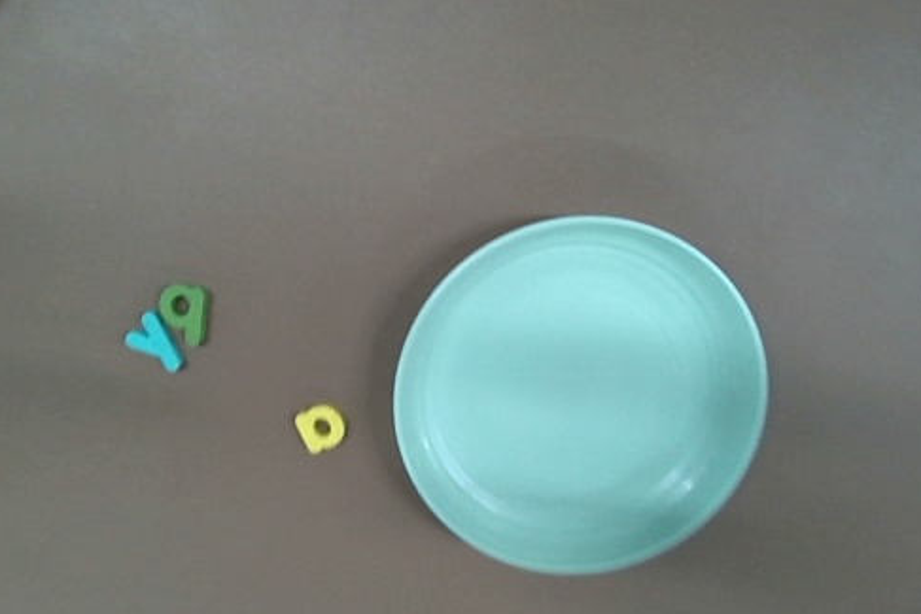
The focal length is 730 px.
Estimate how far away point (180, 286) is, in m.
0.399
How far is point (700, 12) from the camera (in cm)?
36.2
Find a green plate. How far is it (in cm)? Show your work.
Position in the image: (579, 393)
Edge pixels: (401, 454), (758, 335)
Size in pixels = √((758 − 401)² + (454 − 335)²) = 376 px
Actual size ≈ 19.9 cm
Depth = focal length × actual size / size in pixels = 730 × 19.9 / 376 = 38.6 cm
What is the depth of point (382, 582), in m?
0.450
